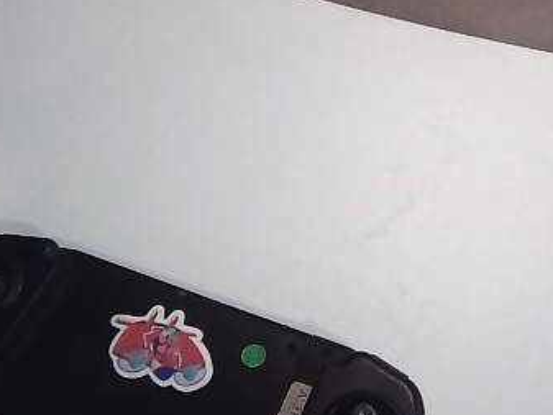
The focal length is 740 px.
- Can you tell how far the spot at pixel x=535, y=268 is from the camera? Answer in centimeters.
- approx. 32.2 cm
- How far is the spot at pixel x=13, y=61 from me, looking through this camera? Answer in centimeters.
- approx. 43.3 cm
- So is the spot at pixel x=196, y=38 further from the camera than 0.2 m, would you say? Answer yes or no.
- yes
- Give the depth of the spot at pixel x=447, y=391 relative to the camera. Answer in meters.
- approx. 0.303 m
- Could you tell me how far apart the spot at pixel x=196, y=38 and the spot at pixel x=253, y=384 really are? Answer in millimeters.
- approx. 211 mm
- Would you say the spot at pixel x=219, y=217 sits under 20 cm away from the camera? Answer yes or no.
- no
